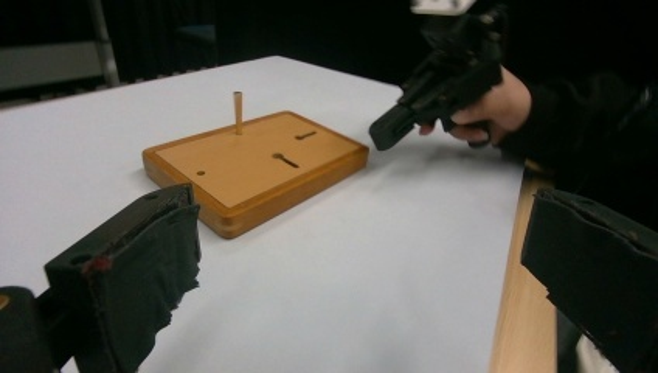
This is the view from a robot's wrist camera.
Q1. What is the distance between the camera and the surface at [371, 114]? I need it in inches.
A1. Looks like 18.7 in.

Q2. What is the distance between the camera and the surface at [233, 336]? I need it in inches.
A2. Looks like 6.9 in.

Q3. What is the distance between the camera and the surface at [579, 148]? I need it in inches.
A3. Looks like 13.5 in.

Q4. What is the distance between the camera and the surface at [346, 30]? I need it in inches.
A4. Looks like 29.4 in.

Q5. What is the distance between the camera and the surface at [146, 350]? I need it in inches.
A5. Looks like 2.8 in.

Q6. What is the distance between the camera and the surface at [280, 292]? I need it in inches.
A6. Looks like 7.9 in.

